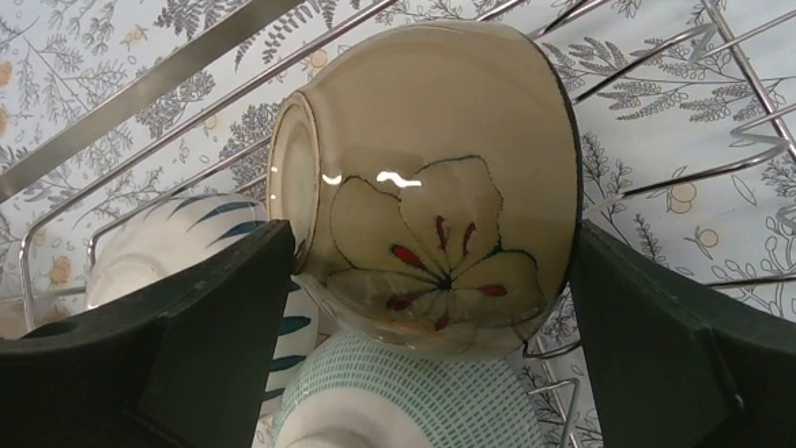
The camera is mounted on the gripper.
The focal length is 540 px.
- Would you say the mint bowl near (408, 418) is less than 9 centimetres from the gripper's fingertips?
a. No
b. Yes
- b.
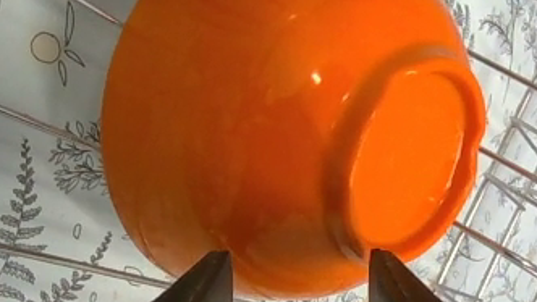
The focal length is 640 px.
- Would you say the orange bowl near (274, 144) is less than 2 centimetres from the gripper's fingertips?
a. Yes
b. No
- b.
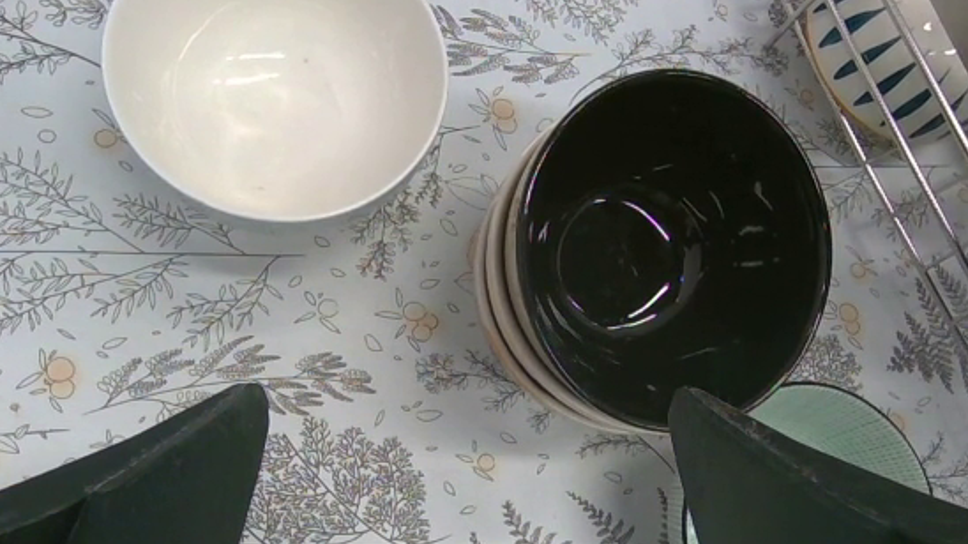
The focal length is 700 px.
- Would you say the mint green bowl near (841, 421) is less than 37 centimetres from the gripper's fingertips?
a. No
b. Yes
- b.
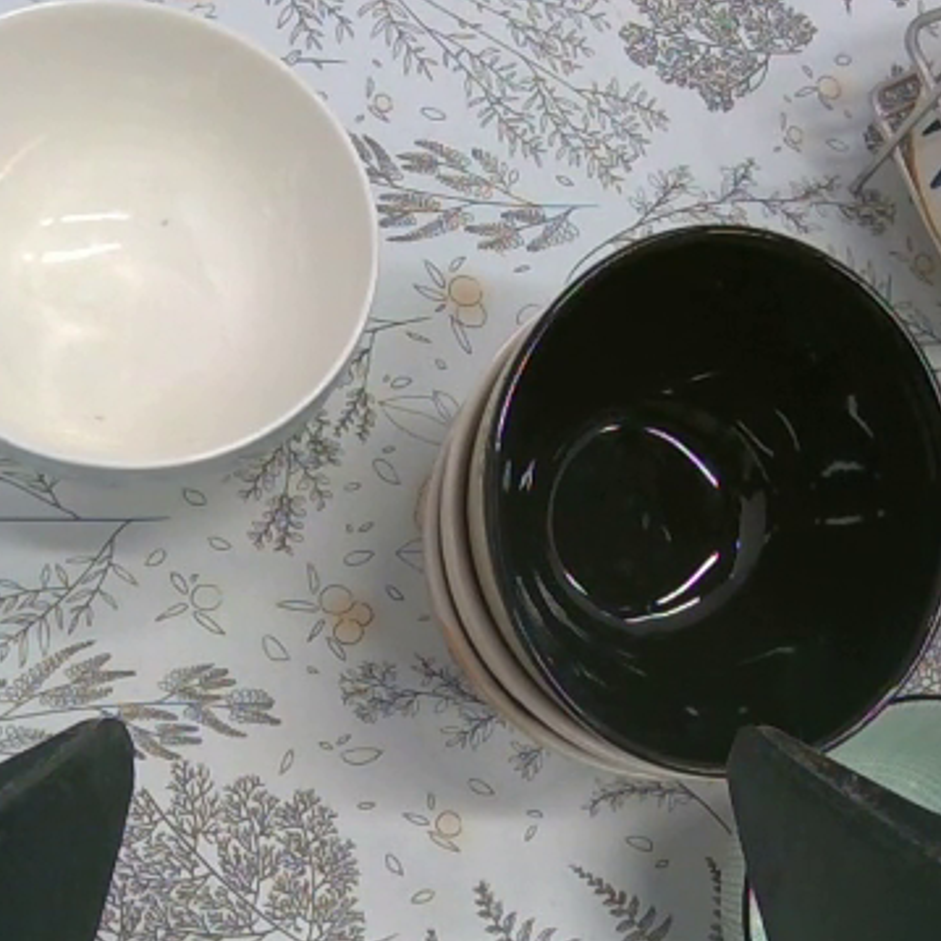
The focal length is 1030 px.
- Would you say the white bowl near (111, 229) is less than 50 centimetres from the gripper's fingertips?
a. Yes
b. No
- a.
